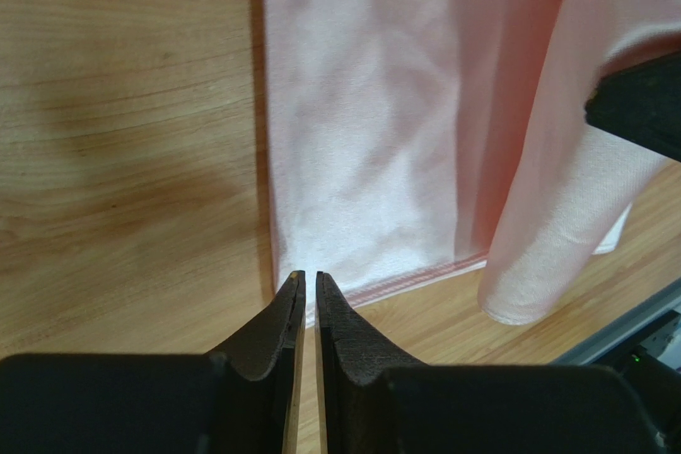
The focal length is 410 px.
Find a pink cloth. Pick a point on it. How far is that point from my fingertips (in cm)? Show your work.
Where the fingertips would meet: at (310, 283), depth ~ 14.9 cm
Pink cloth: at (445, 168), depth ~ 19.7 cm
Ahead = object depth - fingertip depth = 19.7 - 14.9 = 4.8 cm
Right of the fingertips ~ 6.5 cm
Down from the fingertips ~ -4.9 cm
Straight-line distance = sqrt(ahead**2 + right**2 + down**2) = sqrt(4.8**2 + 6.5**2 + (-4.9)**2) = 9.4 cm
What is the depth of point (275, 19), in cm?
13.3
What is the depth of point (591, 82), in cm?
11.0
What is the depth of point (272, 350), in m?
0.081
